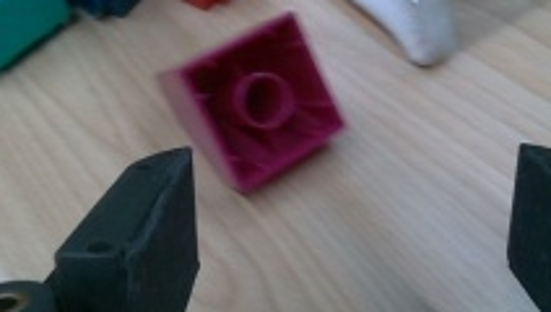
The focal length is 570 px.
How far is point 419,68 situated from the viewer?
0.528 feet

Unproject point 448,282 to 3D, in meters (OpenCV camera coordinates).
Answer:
(0.039, 0.028, 0.124)

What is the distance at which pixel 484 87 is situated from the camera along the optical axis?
0.510 ft

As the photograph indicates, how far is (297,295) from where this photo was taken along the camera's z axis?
0.411 feet

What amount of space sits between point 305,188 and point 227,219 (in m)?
0.021

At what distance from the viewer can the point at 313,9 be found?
0.587 ft

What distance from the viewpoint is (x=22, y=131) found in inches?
6.21

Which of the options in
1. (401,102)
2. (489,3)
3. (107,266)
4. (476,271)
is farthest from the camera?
(489,3)

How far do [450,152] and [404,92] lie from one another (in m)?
0.023

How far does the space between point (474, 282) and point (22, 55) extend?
144 millimetres

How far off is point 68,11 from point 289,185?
0.091 meters

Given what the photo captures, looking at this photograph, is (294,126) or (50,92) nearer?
(294,126)

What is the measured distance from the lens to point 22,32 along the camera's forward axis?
16.7 cm

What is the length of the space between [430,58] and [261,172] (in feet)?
0.200

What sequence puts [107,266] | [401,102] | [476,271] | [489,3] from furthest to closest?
[489,3] → [401,102] → [476,271] → [107,266]

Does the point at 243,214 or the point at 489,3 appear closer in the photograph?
the point at 243,214

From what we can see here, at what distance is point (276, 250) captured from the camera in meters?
0.132

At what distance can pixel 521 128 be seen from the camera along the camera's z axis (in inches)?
5.77

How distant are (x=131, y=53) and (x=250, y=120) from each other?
5.8 cm

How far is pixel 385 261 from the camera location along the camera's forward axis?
0.128m

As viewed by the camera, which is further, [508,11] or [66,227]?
[508,11]

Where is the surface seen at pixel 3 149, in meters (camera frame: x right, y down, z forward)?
(-0.072, -0.002, 0.155)

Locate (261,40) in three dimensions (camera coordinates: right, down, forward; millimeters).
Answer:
(-3, -27, 133)
